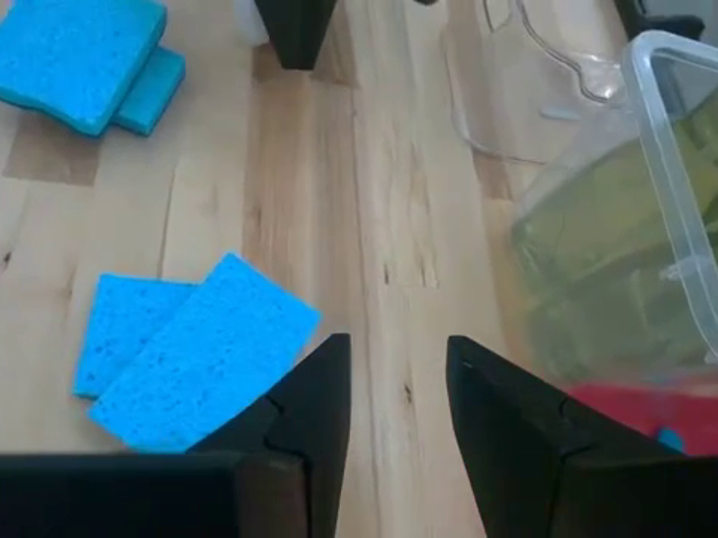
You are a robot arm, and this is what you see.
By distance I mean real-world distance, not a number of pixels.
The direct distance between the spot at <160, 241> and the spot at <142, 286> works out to 36 millimetres.
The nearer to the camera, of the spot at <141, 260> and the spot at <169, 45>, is the spot at <141, 260>.
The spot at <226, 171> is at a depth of 309 millimetres.
